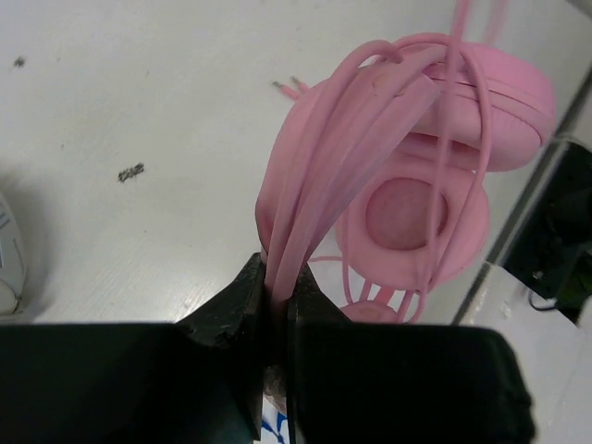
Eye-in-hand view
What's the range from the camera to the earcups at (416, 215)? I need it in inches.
8.6
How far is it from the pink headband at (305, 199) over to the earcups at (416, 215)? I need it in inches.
5.4
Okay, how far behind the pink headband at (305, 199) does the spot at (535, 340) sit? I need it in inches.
12.5
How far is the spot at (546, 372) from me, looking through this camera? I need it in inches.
16.4
